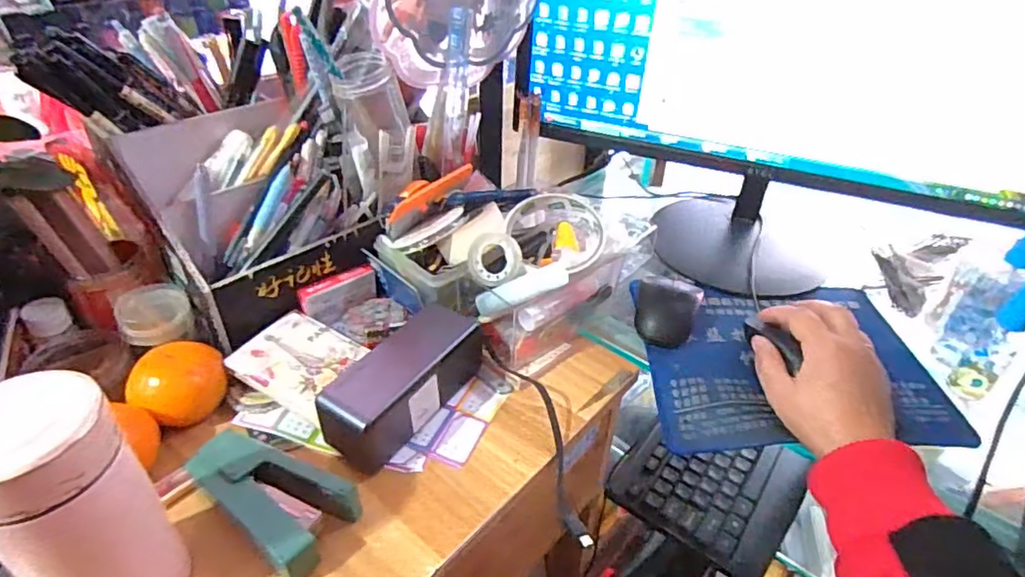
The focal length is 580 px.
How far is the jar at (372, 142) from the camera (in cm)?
49.4
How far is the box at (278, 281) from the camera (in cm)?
49.9
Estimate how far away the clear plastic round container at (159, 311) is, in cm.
46.2
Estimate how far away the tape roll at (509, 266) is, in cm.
47.4
